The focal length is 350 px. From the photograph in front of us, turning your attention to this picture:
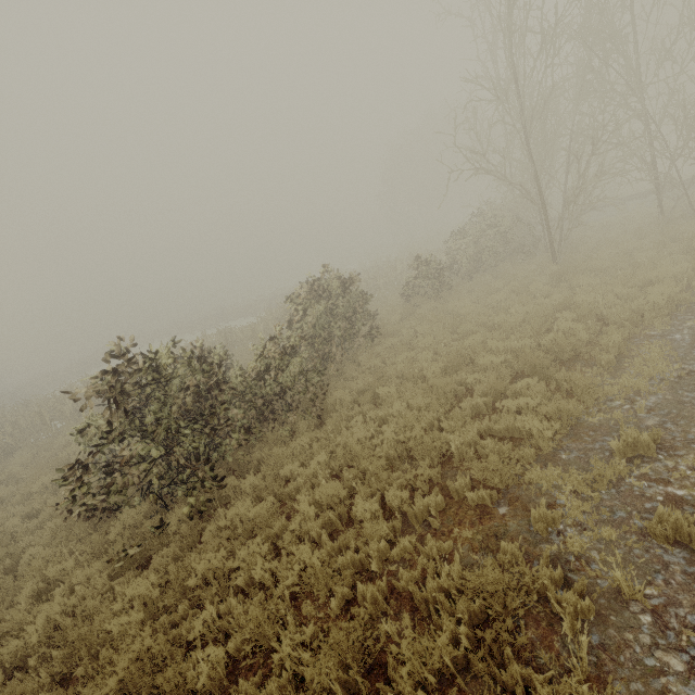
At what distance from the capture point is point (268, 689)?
3.55 m

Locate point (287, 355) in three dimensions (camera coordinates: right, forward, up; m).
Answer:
(-1.75, 10.07, -0.24)

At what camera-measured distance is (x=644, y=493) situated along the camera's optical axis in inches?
175

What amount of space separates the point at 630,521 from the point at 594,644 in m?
1.58

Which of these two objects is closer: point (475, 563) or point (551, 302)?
point (475, 563)

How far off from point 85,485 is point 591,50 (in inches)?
802

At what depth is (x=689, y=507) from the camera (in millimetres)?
4105

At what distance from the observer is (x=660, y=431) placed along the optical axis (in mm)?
4875

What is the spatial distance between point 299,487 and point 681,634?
543cm

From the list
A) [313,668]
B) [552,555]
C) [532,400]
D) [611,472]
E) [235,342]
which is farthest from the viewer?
[235,342]

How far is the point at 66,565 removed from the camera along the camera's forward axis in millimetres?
6578

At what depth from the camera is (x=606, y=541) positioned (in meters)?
4.07

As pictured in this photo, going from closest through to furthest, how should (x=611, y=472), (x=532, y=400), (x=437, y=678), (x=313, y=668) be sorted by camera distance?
(x=437, y=678), (x=313, y=668), (x=611, y=472), (x=532, y=400)

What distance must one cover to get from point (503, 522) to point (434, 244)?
3260cm

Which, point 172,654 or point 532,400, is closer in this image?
point 172,654

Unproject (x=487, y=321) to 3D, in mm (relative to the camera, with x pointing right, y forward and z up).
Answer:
(4568, 11375, 835)

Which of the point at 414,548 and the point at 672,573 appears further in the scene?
the point at 414,548

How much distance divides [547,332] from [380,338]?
5.48m

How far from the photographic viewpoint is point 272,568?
5.00 metres

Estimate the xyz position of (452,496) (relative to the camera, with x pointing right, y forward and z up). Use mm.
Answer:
(1649, 5469, -2350)
